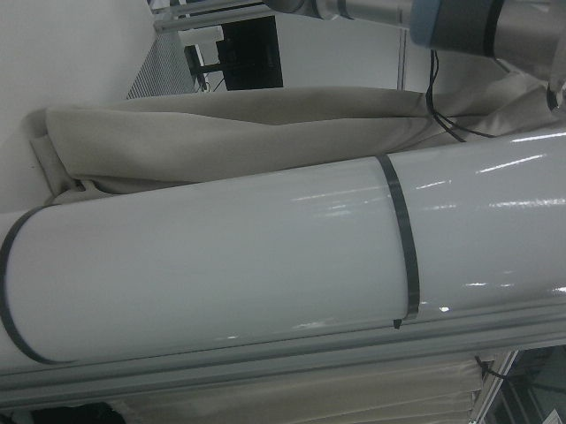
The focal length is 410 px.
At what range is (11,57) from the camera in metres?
0.603

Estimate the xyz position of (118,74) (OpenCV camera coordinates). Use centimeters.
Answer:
(-40.4, -33.0, 99.3)

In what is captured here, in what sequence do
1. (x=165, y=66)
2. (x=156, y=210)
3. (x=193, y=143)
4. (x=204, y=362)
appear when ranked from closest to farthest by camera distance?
(x=156, y=210) → (x=204, y=362) → (x=193, y=143) → (x=165, y=66)

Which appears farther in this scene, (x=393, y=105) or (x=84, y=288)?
(x=393, y=105)

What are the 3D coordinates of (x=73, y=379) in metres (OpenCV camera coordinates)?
(-0.225, 0.181, 0.434)

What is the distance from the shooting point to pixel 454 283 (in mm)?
259

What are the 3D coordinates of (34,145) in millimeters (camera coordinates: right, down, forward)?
(-382, -99, 621)

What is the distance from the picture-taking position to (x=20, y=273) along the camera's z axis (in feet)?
0.871

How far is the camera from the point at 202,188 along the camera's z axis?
301 mm

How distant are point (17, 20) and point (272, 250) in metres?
0.633

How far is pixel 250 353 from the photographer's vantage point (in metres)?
0.416

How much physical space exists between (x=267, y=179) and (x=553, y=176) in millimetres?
188

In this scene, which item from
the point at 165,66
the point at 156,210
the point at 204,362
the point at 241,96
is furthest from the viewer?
the point at 165,66

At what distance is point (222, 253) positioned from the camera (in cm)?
26.1

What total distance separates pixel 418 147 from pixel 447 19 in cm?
20.2

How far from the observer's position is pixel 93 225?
280 millimetres

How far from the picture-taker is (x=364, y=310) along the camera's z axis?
0.271m

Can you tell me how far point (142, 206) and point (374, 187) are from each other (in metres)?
0.161

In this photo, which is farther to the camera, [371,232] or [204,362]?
[204,362]

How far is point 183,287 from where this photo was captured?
0.261 metres

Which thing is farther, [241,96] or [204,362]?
[241,96]

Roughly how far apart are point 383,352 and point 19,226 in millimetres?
339

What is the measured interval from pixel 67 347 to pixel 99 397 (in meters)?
0.203
